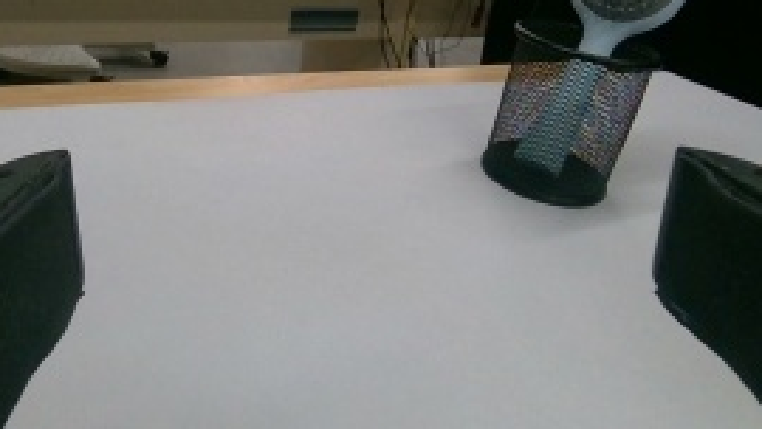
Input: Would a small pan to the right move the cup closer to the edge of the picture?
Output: no
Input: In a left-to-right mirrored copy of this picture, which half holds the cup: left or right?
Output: left
